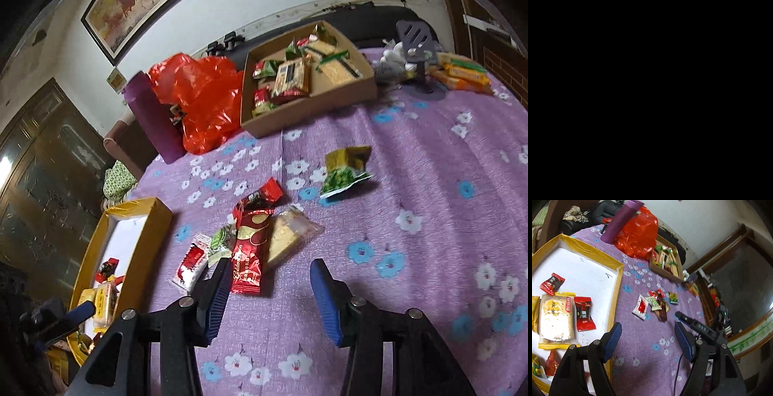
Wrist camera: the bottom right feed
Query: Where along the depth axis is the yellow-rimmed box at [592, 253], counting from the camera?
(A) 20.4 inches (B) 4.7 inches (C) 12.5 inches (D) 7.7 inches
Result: D
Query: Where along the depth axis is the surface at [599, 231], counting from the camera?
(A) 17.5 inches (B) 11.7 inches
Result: B
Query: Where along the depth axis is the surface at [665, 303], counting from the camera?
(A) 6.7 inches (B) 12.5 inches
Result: B
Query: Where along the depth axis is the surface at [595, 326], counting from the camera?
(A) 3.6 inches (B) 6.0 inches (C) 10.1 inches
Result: B
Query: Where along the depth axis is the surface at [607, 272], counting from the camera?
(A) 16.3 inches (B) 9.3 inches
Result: B
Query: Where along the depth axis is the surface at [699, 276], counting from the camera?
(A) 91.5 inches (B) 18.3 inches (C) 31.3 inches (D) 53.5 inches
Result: D
